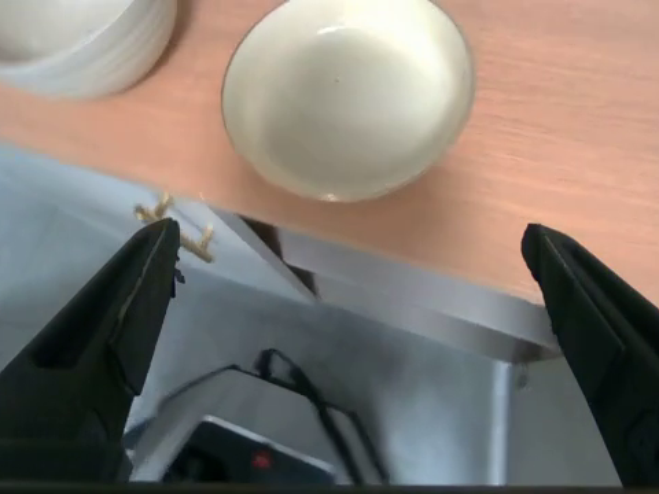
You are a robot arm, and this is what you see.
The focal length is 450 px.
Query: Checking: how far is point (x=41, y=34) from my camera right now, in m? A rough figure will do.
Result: 0.31 metres
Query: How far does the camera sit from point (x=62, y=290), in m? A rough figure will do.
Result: 0.80 metres
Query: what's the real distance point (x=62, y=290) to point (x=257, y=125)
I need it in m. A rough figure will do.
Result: 0.68 metres
